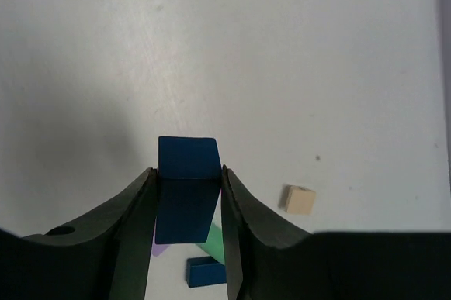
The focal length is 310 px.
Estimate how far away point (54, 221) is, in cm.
29.6
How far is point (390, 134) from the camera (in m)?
0.402
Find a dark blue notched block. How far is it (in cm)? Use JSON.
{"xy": [203, 270], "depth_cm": 34.4}
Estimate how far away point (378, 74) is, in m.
0.375
